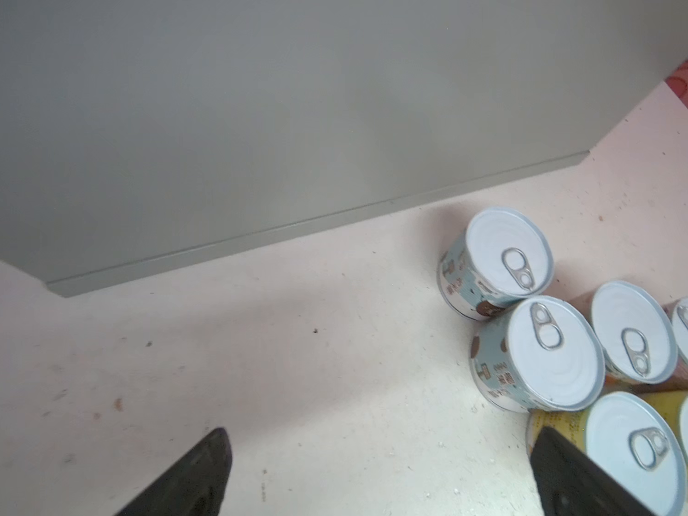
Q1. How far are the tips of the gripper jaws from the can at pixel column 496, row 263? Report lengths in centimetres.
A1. 17.9 cm.

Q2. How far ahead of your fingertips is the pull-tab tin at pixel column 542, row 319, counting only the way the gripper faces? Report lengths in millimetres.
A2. 127 mm.

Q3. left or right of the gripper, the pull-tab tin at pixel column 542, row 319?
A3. Right.

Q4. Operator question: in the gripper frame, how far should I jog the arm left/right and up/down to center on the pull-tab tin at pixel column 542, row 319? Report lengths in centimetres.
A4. Right by 12.1 cm, down by 4.5 cm.

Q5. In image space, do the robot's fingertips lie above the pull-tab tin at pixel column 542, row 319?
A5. No.

